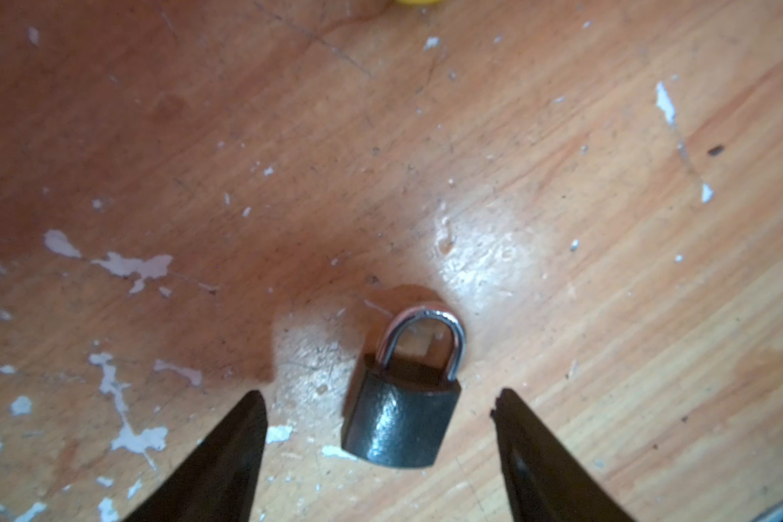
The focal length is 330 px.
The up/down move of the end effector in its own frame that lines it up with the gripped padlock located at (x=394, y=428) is 10 mm down.
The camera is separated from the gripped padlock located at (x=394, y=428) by 100 mm.
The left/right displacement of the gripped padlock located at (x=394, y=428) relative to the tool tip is 6 mm to the right.
